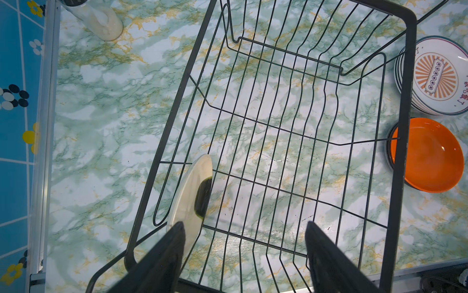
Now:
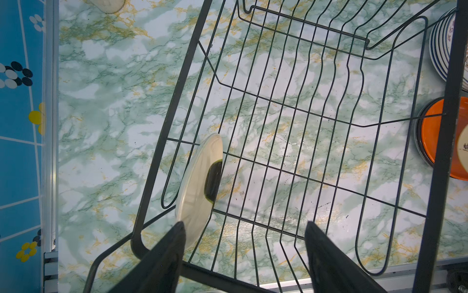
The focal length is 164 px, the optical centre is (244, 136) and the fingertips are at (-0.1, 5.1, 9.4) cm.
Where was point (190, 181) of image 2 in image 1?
[182, 196]
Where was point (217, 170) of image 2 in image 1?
[206, 187]
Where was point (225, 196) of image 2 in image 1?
[214, 212]
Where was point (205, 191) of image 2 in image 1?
[195, 207]
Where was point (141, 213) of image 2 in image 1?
[135, 227]
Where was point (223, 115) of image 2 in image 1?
[213, 134]
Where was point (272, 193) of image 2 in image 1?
[259, 208]
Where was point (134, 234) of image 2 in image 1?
[128, 251]
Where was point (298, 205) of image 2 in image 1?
[283, 218]
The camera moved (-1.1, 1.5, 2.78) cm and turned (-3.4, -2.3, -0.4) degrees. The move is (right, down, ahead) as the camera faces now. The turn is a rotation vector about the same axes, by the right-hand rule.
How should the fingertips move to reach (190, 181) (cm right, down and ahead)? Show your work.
In image 1: (182, 196)
Lens distortion: small
Corrected for the turn = (182, 196) rotated by (3.4, 2.3, 0.4) degrees = (190, 184)
Disparity in y = 184 - 181 = 3 px, too small to triangulate
Estimated depth: about 18.5 cm
Right of the camera: about -6.1 cm
Down from the camera: about 4.8 cm
From the fingertips = (right, down, depth) - fingertips = (-6.1, 4.8, 18.5) - (-0.1, 5.1, 9.4) = (-6.0, -0.3, 9.1) cm
Between the fingers? no
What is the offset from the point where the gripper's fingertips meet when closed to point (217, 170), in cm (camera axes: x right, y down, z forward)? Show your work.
In image 1: (206, 187)
Lens distortion: small
Corrected for the turn = (206, 187) rotated by (3.4, 2.3, 0.4) degrees = (213, 176)
Disparity in y = 176 - 170 = 6 px, too small to triangulate
Estimated depth: about 29.7 cm
Right of the camera: about -4.9 cm
Down from the camera: about 5.8 cm
From the fingertips = (right, down, depth) - fingertips = (-4.9, 5.8, 29.7) - (-0.1, 5.1, 9.4) = (-4.8, 0.7, 20.3) cm
Between the fingers? no
